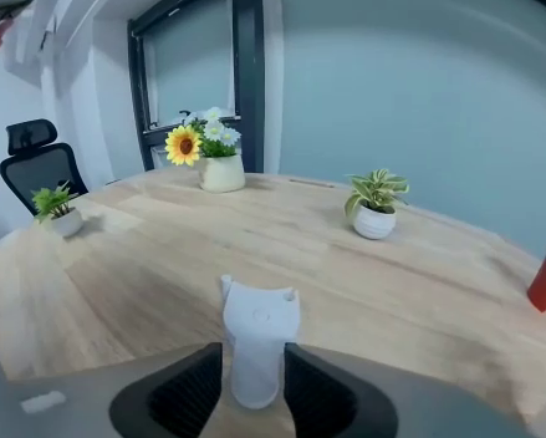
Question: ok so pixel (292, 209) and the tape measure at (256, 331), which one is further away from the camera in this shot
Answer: Pixel (292, 209) is further.

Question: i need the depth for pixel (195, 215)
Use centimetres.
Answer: Around 30.3 cm.

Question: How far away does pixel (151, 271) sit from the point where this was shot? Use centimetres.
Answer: 17.4 cm or so.

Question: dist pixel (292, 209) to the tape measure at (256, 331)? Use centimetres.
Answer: I'd say 25.7 cm.

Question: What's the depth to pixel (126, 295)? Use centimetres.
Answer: Somewhere near 14.0 cm.

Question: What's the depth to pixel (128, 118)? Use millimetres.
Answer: Close to 1019 mm.

